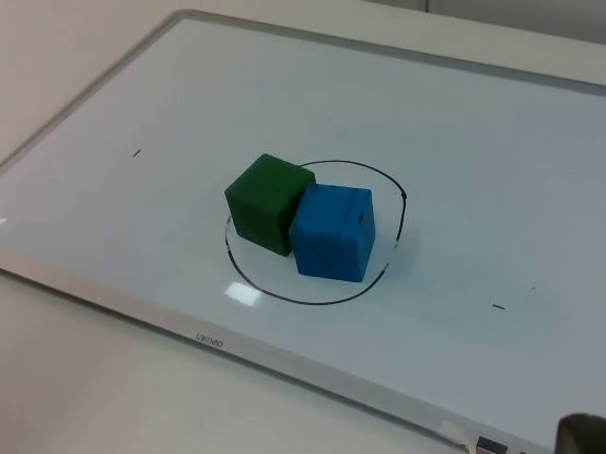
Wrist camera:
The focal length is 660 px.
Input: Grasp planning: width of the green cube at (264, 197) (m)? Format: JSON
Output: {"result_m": 0.054}
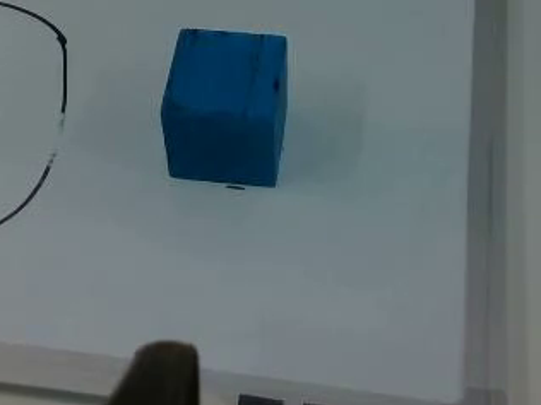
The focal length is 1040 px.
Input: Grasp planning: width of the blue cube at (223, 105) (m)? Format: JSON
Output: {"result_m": 0.052}
